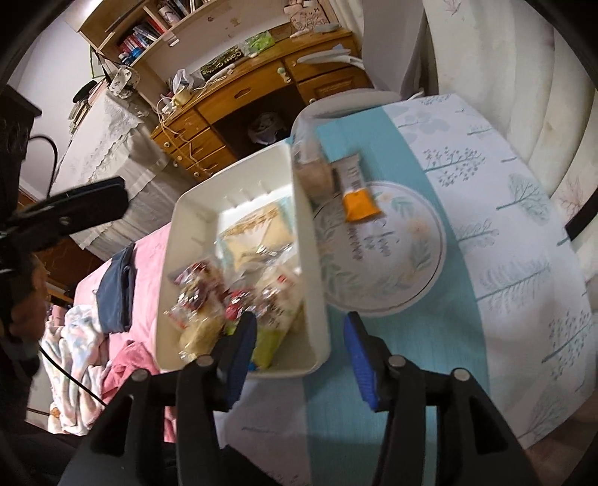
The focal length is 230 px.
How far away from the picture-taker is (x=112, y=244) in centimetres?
155.8

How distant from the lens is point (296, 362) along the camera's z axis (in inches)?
10.51

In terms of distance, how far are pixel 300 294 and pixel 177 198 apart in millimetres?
1393

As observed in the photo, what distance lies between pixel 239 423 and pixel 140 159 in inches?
55.68

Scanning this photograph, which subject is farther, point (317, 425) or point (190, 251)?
point (190, 251)

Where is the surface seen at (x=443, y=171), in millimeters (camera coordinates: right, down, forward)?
(228, -138, 295)

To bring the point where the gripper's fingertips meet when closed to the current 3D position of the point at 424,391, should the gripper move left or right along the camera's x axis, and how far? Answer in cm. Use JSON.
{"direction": "right", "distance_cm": 3.8}

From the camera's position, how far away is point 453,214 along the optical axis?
10.49 inches

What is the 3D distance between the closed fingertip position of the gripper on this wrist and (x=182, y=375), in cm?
7.6

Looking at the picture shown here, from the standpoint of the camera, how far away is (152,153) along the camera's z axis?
110.2 centimetres

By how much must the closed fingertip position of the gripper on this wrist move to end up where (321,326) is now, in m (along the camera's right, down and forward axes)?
(0.022, 0.038, 0.113)

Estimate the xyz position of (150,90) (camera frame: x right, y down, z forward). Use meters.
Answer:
(-0.961, -1.076, 0.932)

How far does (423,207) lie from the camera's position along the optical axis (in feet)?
0.949

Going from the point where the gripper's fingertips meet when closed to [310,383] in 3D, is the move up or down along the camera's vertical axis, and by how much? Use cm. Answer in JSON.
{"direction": "down", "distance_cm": 12.2}

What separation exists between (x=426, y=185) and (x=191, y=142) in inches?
49.04

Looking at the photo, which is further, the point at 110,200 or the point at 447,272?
the point at 447,272

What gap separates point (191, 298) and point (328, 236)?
214mm

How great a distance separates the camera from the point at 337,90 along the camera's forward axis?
2.959ft

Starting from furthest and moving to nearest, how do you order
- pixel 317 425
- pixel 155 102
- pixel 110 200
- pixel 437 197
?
pixel 155 102 > pixel 437 197 > pixel 317 425 > pixel 110 200

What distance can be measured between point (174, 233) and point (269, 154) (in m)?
0.218

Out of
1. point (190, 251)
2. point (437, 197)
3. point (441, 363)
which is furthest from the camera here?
point (190, 251)

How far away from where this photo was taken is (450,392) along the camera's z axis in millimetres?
55

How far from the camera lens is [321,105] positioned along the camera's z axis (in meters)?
0.445

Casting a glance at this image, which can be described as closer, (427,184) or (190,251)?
(427,184)

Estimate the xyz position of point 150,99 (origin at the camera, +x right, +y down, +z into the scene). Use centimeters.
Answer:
(-94.1, -98.9, 94.0)

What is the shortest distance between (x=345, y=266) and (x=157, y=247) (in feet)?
2.540

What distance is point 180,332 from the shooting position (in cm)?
32.1
